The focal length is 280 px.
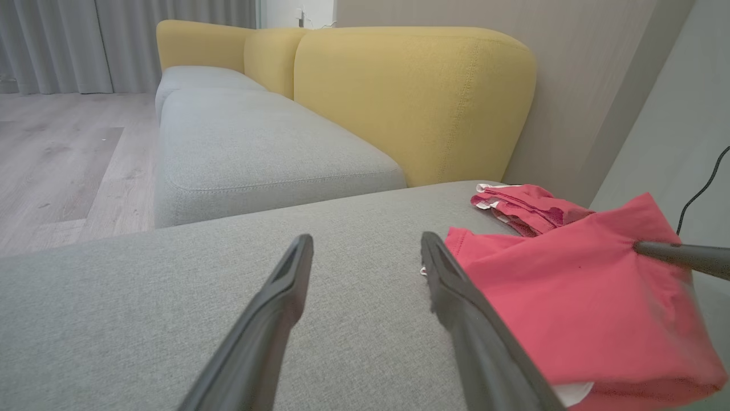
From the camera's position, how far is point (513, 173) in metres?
0.86

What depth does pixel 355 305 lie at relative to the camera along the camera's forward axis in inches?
9.45

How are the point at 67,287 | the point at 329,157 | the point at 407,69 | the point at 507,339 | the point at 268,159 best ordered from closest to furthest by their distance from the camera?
the point at 507,339
the point at 67,287
the point at 268,159
the point at 329,157
the point at 407,69

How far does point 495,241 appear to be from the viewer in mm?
283

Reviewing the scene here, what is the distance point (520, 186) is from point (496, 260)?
281 millimetres

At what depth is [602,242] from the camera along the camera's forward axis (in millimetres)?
247

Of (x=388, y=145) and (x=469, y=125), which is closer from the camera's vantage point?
(x=469, y=125)

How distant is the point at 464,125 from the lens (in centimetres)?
67.3

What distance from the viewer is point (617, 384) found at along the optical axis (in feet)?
0.61

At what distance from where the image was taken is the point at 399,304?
248 mm

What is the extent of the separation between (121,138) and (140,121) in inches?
17.56

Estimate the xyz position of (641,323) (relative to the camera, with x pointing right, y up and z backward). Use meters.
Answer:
(0.204, -0.077, -0.195)

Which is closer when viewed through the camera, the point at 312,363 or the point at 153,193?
the point at 312,363

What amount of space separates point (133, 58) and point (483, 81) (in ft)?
11.50

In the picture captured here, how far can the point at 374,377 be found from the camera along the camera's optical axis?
0.621 ft

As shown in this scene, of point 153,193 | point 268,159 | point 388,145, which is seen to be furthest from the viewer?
point 153,193

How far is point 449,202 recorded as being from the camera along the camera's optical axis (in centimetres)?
47.2

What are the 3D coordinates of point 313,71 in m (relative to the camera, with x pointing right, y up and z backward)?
(-0.235, 0.672, -1.260)

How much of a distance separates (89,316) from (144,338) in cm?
5.5

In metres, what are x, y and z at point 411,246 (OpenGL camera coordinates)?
(0.055, -0.033, -0.329)

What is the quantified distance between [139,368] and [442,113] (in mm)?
704

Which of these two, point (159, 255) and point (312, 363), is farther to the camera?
point (159, 255)

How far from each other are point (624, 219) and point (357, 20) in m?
1.63
